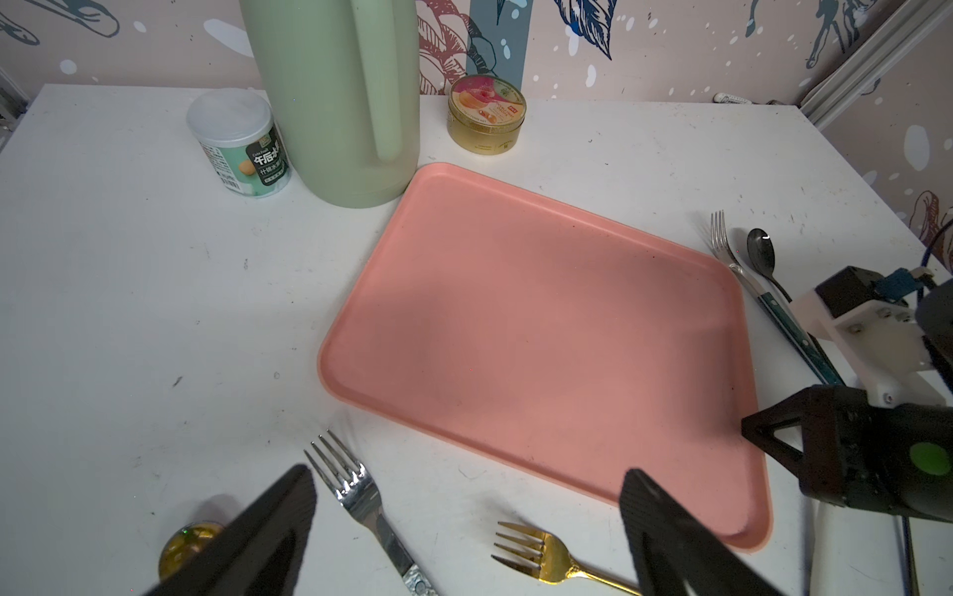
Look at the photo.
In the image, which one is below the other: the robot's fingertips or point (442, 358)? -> the robot's fingertips
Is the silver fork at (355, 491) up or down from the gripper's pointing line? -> down
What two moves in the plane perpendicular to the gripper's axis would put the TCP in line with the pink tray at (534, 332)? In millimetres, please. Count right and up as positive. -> (60, -87)
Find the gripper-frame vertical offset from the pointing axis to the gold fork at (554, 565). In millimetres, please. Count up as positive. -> -180
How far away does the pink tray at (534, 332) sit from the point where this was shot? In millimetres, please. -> 318
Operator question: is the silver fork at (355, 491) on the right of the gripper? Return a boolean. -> false
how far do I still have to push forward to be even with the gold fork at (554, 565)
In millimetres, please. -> 66
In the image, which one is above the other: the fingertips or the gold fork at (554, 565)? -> the fingertips
